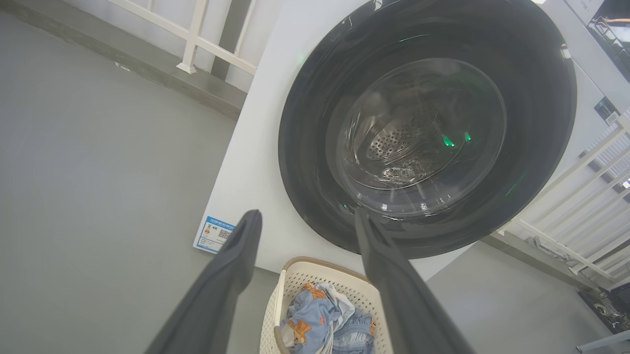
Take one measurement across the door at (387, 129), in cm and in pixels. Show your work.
Actual span ≈ 46.1 cm
Edges: (279, 129), (571, 129)
Span in the image = 571 - 279 = 292 px
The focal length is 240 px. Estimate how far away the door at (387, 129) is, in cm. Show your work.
Depth = focal length × actual span / span in the image = 240 × 46.1 / 292 = 37.9 cm
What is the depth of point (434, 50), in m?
0.332
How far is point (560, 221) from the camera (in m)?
1.782
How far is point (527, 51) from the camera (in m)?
0.310
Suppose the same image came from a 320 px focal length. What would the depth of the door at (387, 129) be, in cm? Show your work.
Depth = focal length × actual span / span in the image = 320 × 46.1 / 292 = 50.5 cm
